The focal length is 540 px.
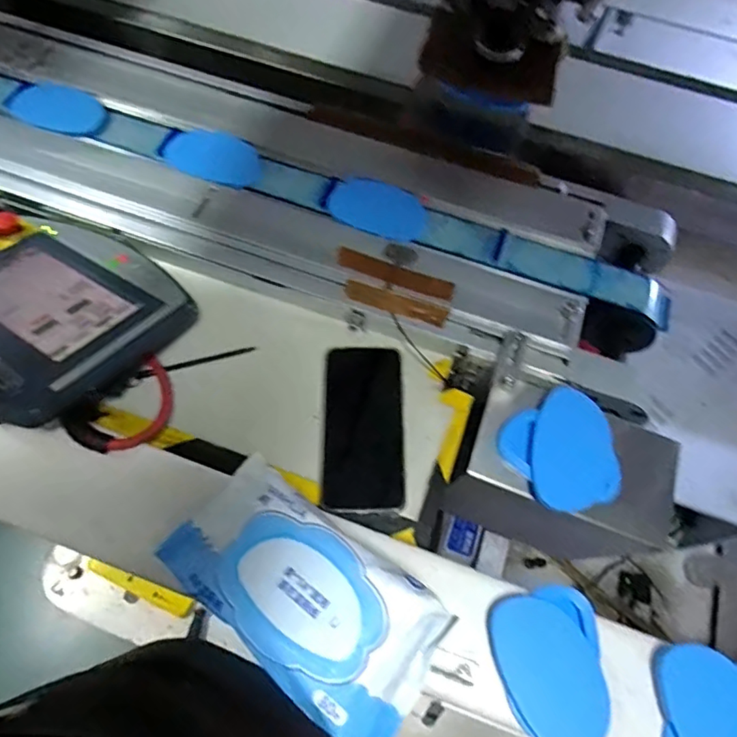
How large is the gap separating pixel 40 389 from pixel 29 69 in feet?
1.55

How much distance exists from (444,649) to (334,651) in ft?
0.35

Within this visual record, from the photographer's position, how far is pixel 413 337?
562 mm

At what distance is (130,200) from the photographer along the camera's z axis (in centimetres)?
59.0

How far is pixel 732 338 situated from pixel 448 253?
869 mm

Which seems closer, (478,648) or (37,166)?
(478,648)

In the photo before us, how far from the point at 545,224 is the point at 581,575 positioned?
851 millimetres

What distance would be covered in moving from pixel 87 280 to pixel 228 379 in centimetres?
16.1

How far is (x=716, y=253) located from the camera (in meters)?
0.90

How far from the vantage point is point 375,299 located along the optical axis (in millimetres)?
566

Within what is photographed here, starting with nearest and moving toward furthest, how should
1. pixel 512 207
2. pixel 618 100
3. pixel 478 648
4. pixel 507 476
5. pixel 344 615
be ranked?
pixel 344 615 < pixel 478 648 < pixel 507 476 < pixel 512 207 < pixel 618 100

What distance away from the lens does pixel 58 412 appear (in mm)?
433

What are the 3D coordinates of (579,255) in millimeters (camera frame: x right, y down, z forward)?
(230, -123, 592)

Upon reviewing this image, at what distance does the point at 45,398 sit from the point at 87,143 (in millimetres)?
330

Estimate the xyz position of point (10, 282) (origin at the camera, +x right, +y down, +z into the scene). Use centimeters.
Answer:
(-33.3, -8.0, 50.7)

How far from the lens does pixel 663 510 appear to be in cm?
48.8

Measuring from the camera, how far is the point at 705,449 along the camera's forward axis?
1029 millimetres

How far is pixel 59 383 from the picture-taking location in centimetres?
43.6

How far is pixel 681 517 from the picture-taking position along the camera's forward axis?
1.20 m

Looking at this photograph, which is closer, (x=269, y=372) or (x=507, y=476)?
(x=507, y=476)

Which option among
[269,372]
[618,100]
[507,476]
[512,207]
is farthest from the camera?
[618,100]

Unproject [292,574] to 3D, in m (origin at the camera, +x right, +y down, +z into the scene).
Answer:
(-0.052, 0.140, 0.371)

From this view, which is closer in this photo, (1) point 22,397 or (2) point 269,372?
(1) point 22,397
